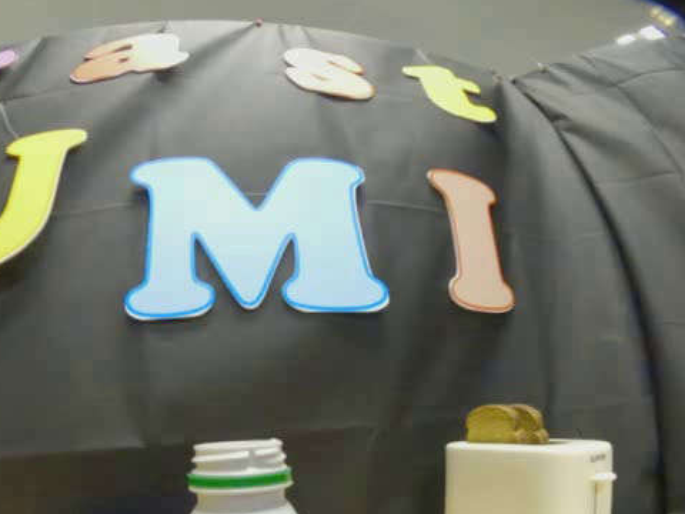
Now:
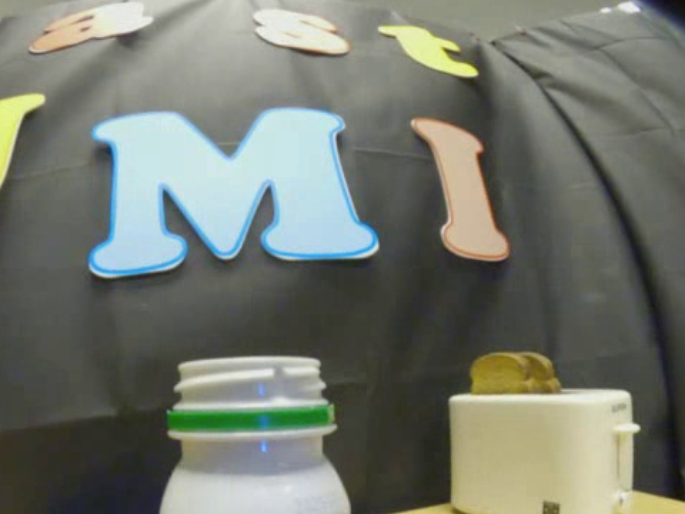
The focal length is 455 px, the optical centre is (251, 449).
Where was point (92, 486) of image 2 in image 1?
[117, 508]
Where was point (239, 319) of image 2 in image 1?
[258, 365]
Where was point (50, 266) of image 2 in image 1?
[89, 302]
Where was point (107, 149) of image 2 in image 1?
[144, 192]
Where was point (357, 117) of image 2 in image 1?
[377, 168]
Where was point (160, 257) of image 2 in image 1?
[190, 304]
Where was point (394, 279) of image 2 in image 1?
[403, 329]
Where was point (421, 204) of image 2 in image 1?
[432, 257]
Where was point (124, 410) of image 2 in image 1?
[150, 443]
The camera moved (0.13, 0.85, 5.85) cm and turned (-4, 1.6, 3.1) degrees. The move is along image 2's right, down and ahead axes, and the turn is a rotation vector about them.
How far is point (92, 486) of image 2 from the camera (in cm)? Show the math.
Match in image 1: (117, 508)
Lens distortion: too large to triangulate
Estimated depth: about 54.0 cm
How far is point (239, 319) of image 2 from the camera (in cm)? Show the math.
Match in image 1: (258, 365)
Lens distortion: too large to triangulate
Estimated depth: about 52.6 cm
